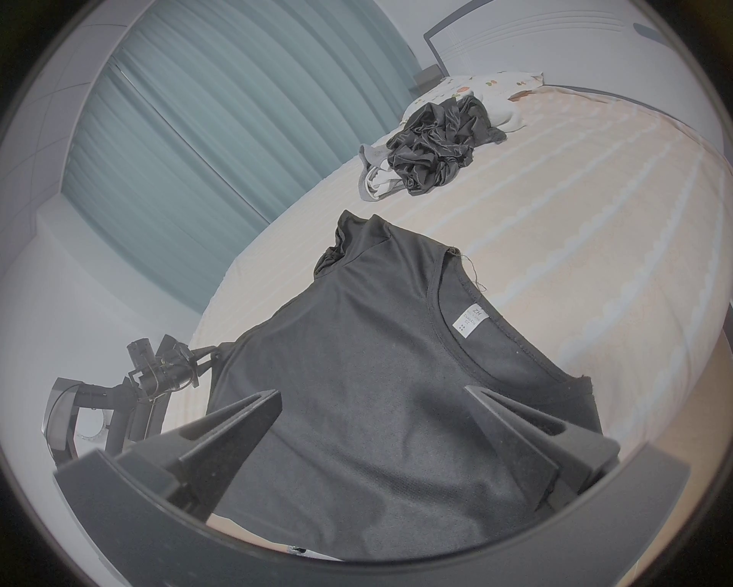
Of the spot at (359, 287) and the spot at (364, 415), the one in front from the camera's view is the spot at (364, 415).
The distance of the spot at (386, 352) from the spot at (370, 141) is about 160 centimeters.
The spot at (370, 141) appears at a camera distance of 126 centimeters.
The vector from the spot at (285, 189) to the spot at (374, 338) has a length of 161 centimeters.
